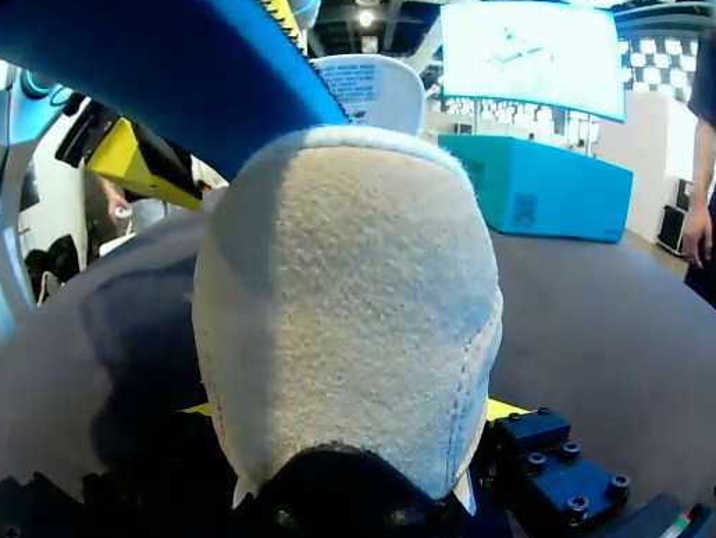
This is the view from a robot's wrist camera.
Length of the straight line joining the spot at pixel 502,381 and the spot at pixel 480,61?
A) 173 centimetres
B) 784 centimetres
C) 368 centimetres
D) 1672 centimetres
A)

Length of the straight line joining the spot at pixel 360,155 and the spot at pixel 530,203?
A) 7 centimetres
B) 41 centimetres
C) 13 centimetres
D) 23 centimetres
B)

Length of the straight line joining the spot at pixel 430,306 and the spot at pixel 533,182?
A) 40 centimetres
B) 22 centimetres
A)

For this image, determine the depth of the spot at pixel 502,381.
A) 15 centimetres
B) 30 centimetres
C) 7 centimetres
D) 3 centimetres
A)

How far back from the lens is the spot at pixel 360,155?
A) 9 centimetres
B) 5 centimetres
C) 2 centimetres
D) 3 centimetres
B)

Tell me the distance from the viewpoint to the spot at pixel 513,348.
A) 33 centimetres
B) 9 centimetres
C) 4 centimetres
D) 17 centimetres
D)

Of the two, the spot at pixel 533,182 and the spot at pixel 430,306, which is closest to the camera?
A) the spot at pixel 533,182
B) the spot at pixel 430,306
B)

